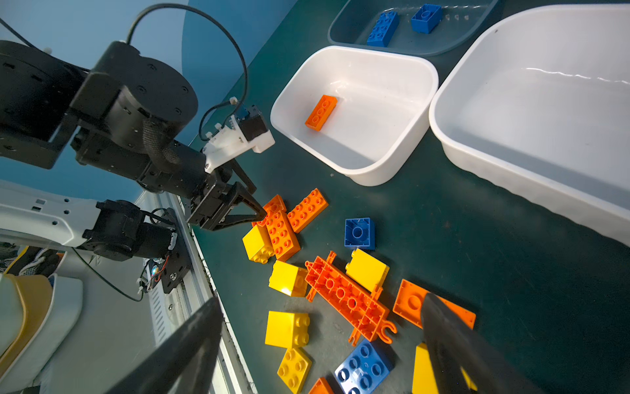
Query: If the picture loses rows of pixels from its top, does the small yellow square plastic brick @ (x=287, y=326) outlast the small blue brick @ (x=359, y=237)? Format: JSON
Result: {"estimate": "yes"}
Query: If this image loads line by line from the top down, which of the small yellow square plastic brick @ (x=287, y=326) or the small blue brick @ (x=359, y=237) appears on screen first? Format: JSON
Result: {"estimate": "the small blue brick"}
